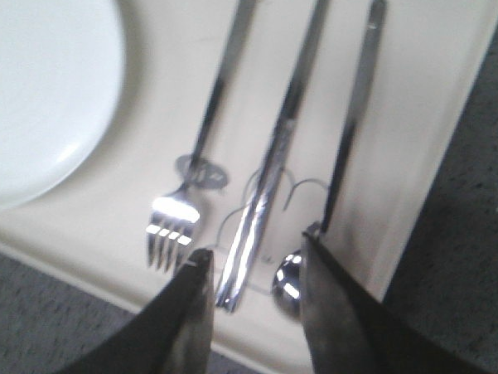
Prompt: I want to touch the spoon located at <349, 142>. How should I move, in my own frame?
Response: 4.9cm right, 0.4cm up, 11.6cm forward

Prompt: The fork located at <175, 225> left of the gripper?
Response: yes

Prompt: The gripper needs to line up with the chopsticks located at <274, 151>; what side-to-side move does that take?
Response: 0.9cm right

Prompt: Along the approach axis only, how far from the fingertips to the chopsticks located at <274, 151>?
Response: about 11.7cm

